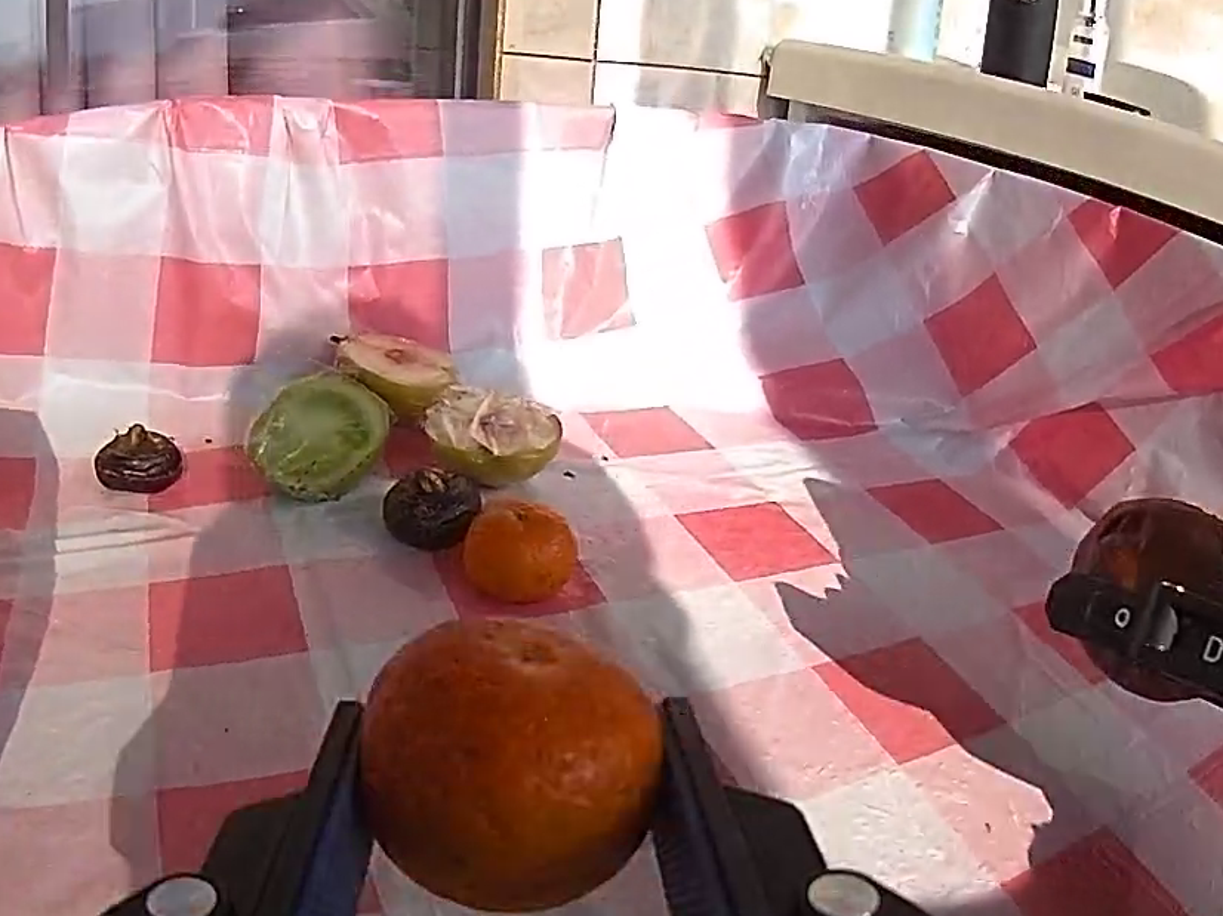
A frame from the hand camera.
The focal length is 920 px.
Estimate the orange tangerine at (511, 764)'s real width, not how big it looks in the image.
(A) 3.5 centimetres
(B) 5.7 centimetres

(A) 3.5 centimetres

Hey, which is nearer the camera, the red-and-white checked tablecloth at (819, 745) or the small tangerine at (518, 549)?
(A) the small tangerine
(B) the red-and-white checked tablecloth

(B) the red-and-white checked tablecloth

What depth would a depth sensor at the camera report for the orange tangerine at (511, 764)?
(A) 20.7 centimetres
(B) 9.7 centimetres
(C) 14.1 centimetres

(B) 9.7 centimetres

